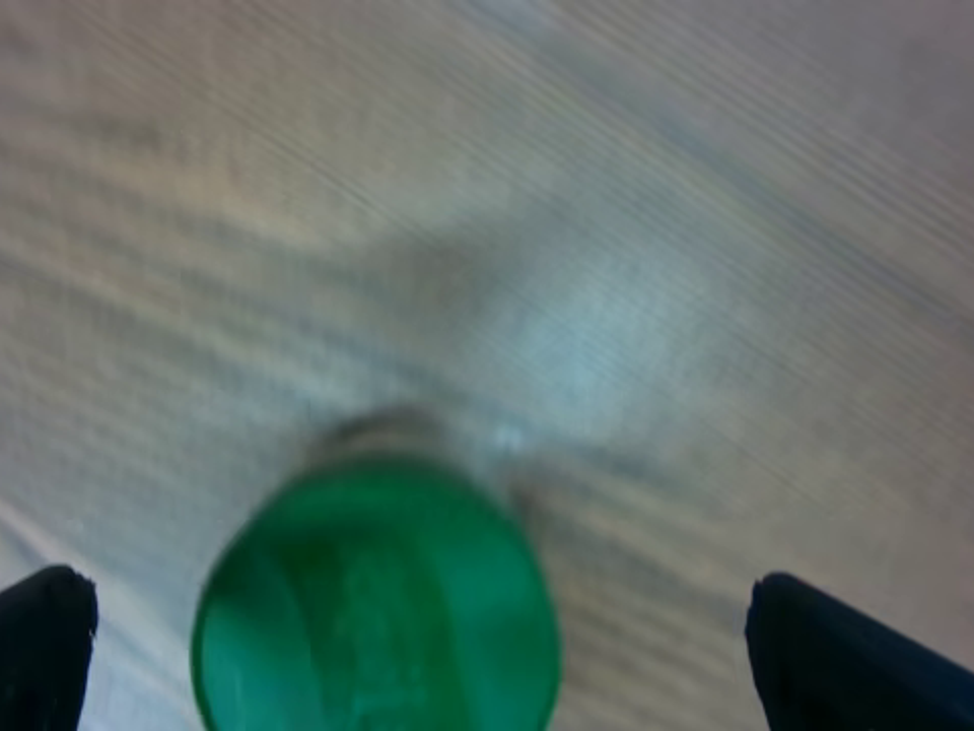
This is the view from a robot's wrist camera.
[INFO] lateral correction for the green lid at column 374, row 628: left
[INFO] remaining gripper advance to the green lid at column 374, row 628: 12 millimetres
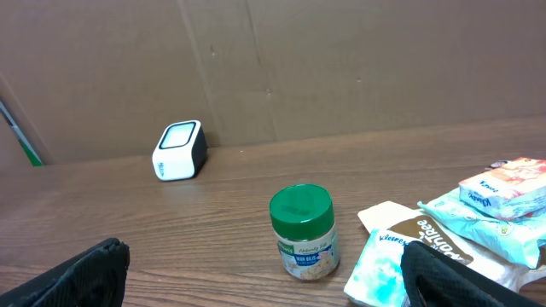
[INFO] lateral correction for the green-lidded jar at column 300, row 205: right
[INFO] remaining gripper advance to the teal packet at column 514, row 237: 99 millimetres
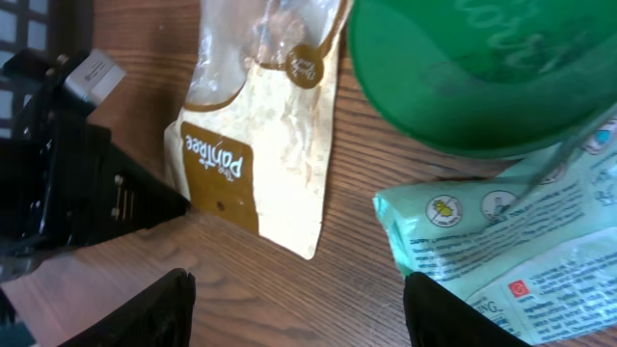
[INFO] lateral correction for the green packet at column 508, row 236: right
[INFO] remaining gripper advance to the green packet at column 508, row 236: 20 millimetres
